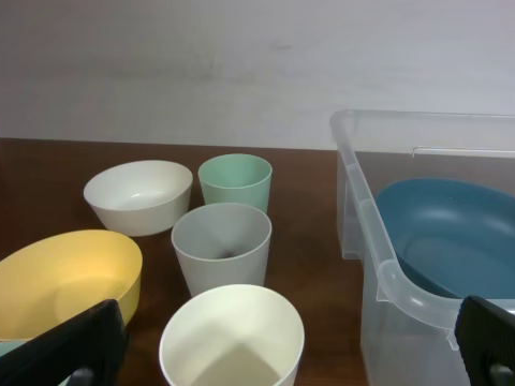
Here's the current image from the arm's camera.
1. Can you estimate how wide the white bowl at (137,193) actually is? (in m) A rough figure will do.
0.11 m wide.
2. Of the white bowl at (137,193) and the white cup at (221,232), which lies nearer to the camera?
Pretty sure it's the white cup.
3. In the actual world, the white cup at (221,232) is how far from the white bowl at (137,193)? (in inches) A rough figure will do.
Looks like 8 in.
